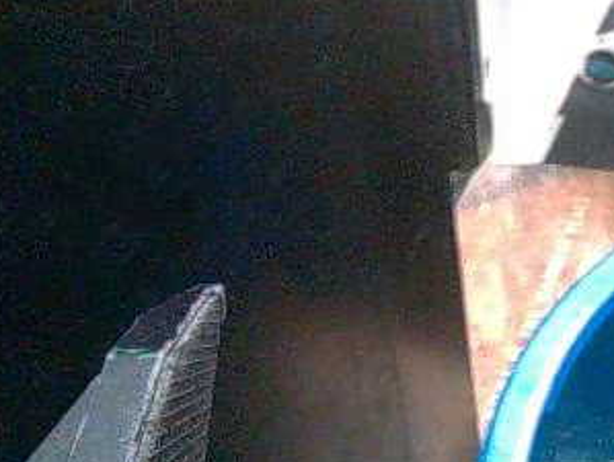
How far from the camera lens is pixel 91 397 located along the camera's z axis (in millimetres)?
88

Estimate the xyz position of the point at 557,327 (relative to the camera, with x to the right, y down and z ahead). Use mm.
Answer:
(80, 31, 265)

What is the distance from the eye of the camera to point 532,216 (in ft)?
3.699

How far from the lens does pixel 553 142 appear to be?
1259 mm

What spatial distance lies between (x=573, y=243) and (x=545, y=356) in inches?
33.61

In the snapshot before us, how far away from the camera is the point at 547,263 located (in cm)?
104.6

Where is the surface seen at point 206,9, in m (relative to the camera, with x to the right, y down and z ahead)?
(-0.026, -0.056, 0.211)

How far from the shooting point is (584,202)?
1.131 metres

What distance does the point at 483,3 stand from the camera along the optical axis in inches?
46.07

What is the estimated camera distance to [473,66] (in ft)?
3.858

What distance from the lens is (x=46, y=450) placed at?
8.2cm

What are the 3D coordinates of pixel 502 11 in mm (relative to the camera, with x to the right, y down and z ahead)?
(298, -336, 1264)

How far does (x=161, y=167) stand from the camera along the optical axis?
200mm

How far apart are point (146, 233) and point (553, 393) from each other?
0.420 feet

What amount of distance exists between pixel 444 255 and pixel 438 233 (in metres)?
0.017
